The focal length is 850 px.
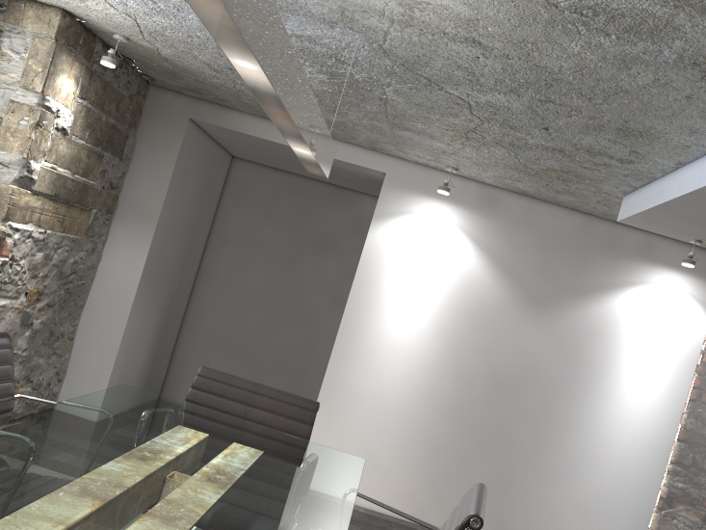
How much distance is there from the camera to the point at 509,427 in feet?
17.2

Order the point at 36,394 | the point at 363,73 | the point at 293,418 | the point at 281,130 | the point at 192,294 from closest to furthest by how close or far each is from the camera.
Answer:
1. the point at 281,130
2. the point at 293,418
3. the point at 363,73
4. the point at 36,394
5. the point at 192,294

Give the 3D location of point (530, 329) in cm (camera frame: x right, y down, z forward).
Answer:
(110, 40, 526)

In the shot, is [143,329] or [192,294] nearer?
[143,329]

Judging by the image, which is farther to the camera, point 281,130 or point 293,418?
point 293,418

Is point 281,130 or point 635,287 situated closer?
point 281,130

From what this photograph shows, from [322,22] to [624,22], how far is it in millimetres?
1186

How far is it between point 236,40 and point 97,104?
3465 millimetres

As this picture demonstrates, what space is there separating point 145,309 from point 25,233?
151cm

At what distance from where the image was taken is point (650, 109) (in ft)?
9.47

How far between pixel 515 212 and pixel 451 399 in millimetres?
1229

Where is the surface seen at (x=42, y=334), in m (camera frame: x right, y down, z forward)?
(-1.75, 0.40, 4.87)

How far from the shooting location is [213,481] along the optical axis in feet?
7.02

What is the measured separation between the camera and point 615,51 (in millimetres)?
2465

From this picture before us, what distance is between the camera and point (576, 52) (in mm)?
2570

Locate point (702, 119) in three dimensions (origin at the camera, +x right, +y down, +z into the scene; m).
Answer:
(1.16, -0.48, 2.82)

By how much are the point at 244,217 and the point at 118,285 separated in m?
1.57

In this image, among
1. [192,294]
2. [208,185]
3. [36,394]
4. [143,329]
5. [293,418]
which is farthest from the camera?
[192,294]

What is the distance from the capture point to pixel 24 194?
4207 millimetres

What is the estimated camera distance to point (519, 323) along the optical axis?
527cm

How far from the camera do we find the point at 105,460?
2046mm

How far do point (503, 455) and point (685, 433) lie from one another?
109 cm

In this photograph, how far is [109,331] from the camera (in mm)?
5416
